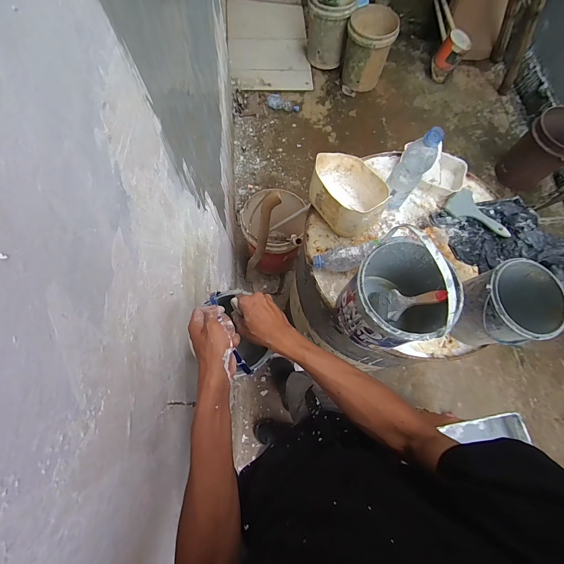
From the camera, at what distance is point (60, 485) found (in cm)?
22.9

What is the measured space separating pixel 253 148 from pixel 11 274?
6.867 feet

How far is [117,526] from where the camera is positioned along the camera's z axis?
312 mm

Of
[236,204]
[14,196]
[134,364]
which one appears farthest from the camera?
[236,204]

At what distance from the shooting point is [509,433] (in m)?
1.038

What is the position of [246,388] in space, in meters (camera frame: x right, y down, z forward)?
(-0.172, 0.511, 1.443)

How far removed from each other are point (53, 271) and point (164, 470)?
0.359 meters

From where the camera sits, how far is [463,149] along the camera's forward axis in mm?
2172

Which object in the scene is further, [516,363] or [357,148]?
[357,148]

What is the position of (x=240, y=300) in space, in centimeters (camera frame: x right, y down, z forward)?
(-7.0, 3.1, 50.0)

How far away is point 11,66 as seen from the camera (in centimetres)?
20.5

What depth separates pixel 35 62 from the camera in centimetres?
22.7

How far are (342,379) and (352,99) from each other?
8.064ft

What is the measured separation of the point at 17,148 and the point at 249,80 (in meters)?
2.505

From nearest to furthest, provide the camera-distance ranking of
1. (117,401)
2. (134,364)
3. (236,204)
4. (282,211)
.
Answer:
(117,401)
(134,364)
(282,211)
(236,204)

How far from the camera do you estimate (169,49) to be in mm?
630

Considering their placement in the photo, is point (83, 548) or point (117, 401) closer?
point (83, 548)

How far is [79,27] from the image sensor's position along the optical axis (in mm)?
291

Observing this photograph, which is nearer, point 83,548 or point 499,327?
point 83,548

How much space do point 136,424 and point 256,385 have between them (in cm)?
118.5

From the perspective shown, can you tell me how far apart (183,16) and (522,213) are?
1.044 meters

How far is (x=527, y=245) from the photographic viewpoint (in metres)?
0.779

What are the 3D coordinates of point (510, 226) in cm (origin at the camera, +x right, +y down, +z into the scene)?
(61.5, -15.0, 79.9)
